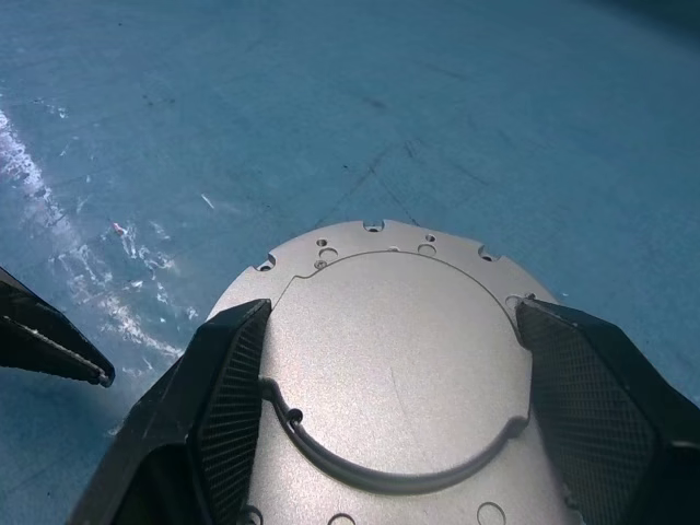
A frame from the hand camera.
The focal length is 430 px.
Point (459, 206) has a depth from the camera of 19 cm.
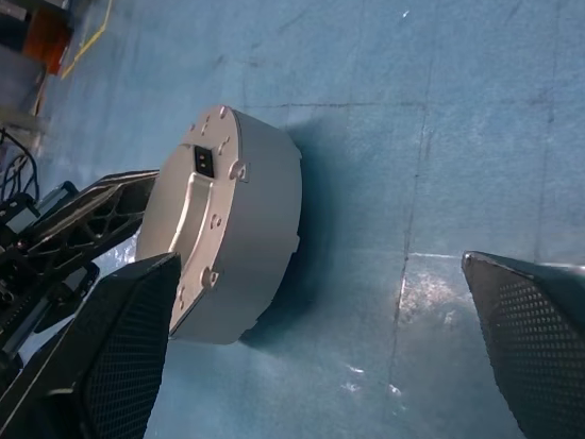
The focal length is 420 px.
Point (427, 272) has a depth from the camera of 12 cm.
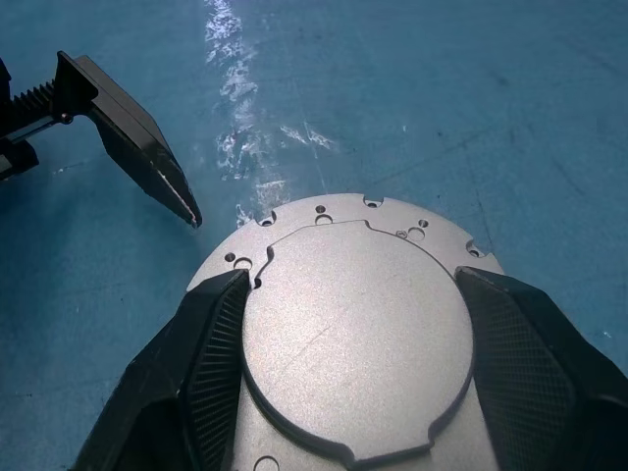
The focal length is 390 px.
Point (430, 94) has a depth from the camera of 21 cm.
